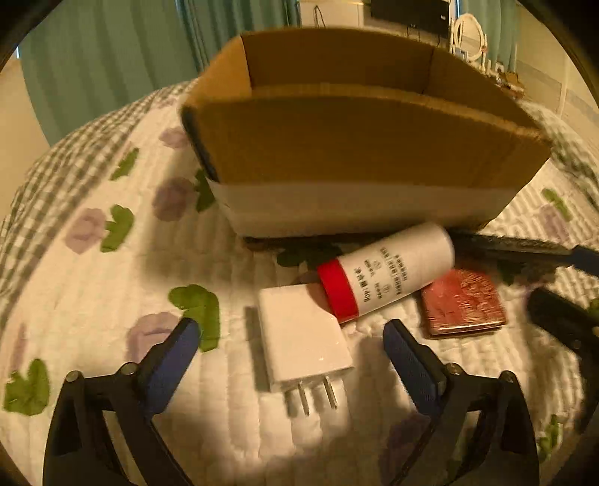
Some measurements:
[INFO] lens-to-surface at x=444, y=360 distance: 10.0 cm
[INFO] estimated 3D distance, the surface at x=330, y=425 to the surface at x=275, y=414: 2.8 cm
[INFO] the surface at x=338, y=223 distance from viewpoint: 12.6 cm
